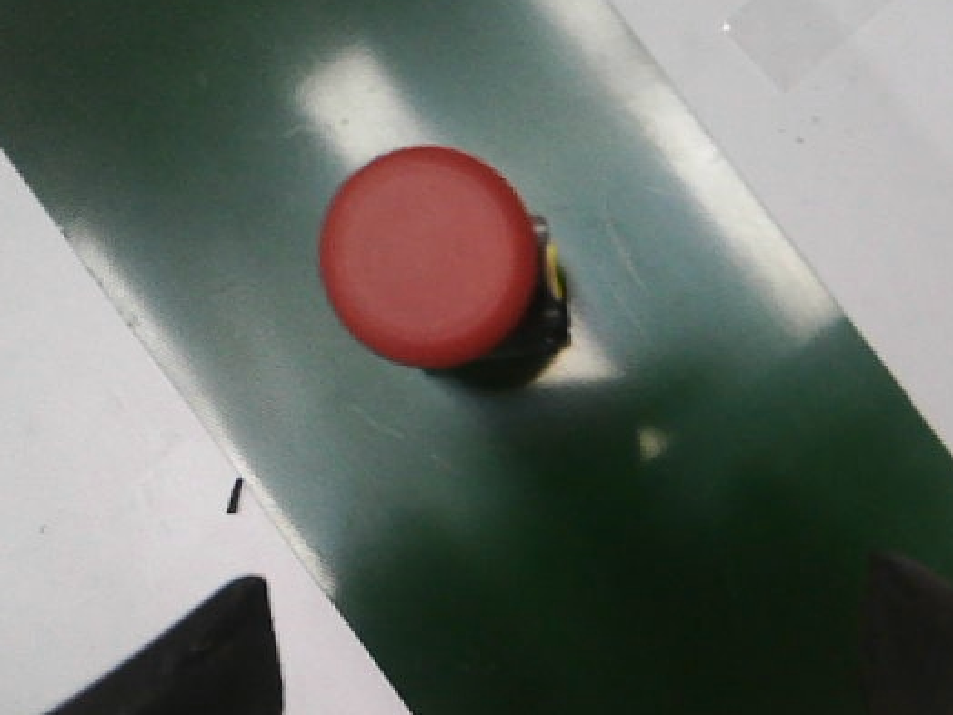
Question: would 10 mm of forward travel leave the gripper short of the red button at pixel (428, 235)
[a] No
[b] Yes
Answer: b

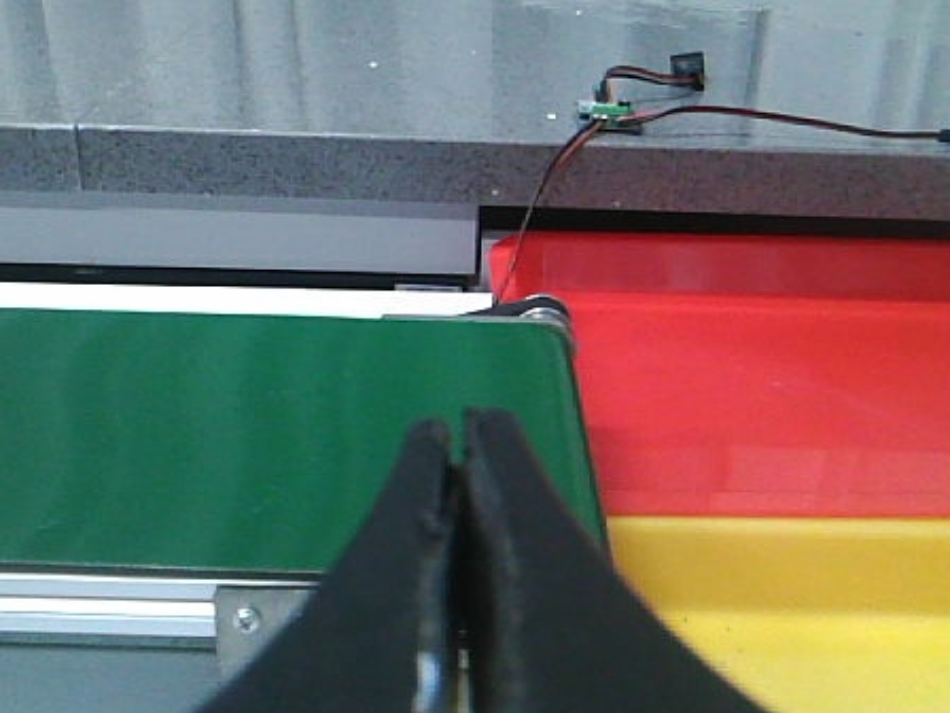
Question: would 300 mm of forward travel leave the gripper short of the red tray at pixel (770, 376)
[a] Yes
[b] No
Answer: a

